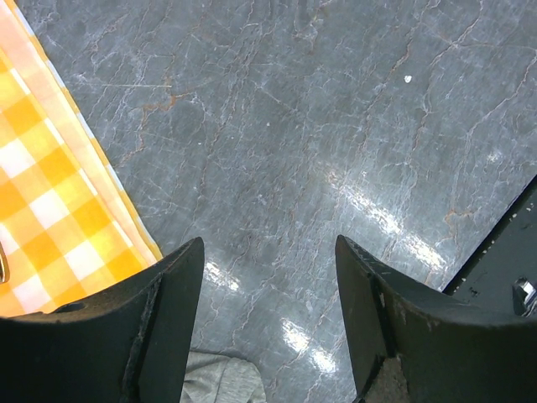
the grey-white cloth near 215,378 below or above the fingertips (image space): below
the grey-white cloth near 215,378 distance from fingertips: 17.1 centimetres
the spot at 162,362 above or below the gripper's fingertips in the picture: below
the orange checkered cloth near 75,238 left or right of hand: left
